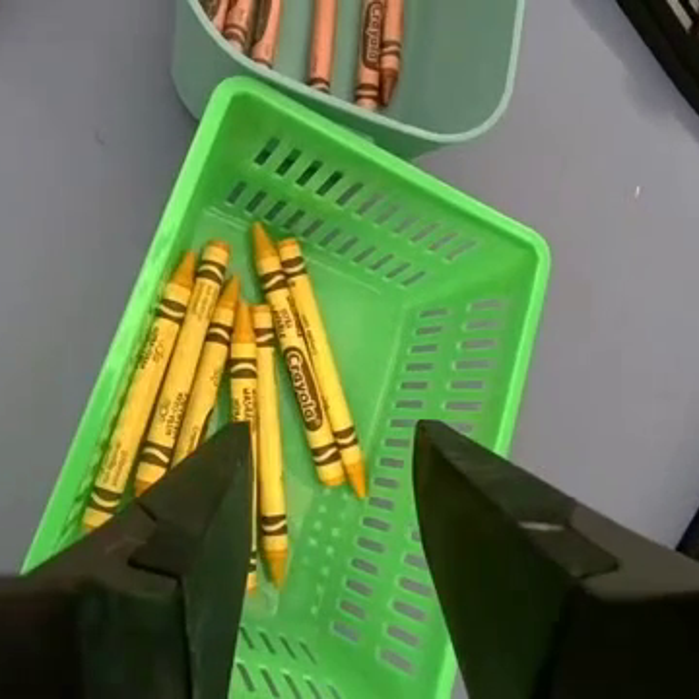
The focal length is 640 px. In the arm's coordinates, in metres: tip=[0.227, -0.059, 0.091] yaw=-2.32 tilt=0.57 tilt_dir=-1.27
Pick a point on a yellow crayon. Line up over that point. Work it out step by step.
Yellow crayon: pixel (160, 340)
Where the gripper would land: (216, 446)
Error right in the picture ~ -0.020 m
Error up in the picture ~ 0.032 m
Picture right, in the arm's axes = (cos(yaw), sin(yaw)) = (cos(-2.32), sin(-2.32)) = (-0.681, -0.732)
Picture up, in the arm's axes = (-sin(yaw), cos(yaw)) = (0.732, -0.681)
Move = error right * picture right + error up * picture up = -0.020 * (-0.681, -0.732) + 0.032 * (0.732, -0.681) = (0.037, -0.007) m
Target = tip + move = (0.227, -0.059) + (0.037, -0.007) = (0.264, -0.066) m
Distance to move = sqrt(0.037**2 + (-0.007)**2) = 0.038 m
Lined up to begin with (within 0.02 m)? 0.038 >= 0.02, so no
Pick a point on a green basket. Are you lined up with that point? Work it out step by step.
Green basket: pixel (428, 268)
Where the gripper would land: (216, 446)
Error right in the picture ~ 0.069 m
Error up in the picture ~ 0.060 m
Picture right, in the arm's axes = (cos(yaw), sin(yaw)) = (cos(-2.32), sin(-2.32)) = (-0.681, -0.732)
Picture up, in the arm's axes = (-sin(yaw), cos(yaw)) = (0.732, -0.681)
Move = error right * picture right + error up * picture up = 0.069 * (-0.681, -0.732) + 0.060 * (0.732, -0.681) = (-0.003, -0.091) m
Target = tip + move = (0.227, -0.059) + (-0.003, -0.091) = (0.224, -0.150) m
Distance to move = sqrt((-0.003)**2 + (-0.091)**2) = 0.091 m
Lined up (within 0.02 m)? 0.091 >= 0.02, so no
